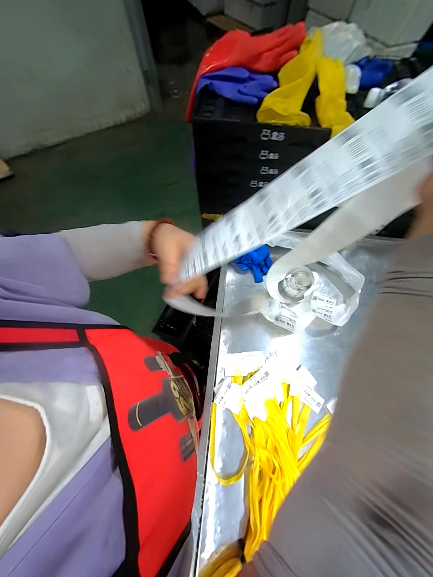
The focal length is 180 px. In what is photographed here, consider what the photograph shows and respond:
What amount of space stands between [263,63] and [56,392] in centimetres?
76.5

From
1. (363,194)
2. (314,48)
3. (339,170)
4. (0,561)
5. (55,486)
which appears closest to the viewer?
(0,561)

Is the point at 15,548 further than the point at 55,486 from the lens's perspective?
No

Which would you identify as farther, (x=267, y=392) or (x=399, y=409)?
(x=267, y=392)

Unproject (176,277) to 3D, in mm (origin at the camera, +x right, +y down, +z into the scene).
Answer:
(-49, -13, 221)

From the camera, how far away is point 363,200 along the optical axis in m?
0.26

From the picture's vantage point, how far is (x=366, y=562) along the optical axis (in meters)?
0.10

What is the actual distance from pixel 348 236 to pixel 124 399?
0.40 metres

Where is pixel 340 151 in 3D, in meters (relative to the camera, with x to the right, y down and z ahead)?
(0.112, -0.124, 0.164)

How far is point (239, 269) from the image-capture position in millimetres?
621

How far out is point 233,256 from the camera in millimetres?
197

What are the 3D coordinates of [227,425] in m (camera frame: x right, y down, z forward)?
(0.027, 0.351, 0.467)

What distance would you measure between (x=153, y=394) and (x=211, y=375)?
11.63 inches

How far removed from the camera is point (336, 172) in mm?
164

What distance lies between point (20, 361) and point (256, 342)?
0.50 m

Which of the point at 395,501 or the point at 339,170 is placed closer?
the point at 395,501

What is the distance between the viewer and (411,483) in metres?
0.10

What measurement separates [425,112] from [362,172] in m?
0.06

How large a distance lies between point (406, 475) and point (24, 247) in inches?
16.82

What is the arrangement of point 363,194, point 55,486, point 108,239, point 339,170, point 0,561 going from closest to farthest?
1. point 0,561
2. point 55,486
3. point 339,170
4. point 363,194
5. point 108,239

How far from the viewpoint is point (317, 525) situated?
0.11 m

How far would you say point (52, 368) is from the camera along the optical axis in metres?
0.17

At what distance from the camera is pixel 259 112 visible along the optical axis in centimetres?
40.9
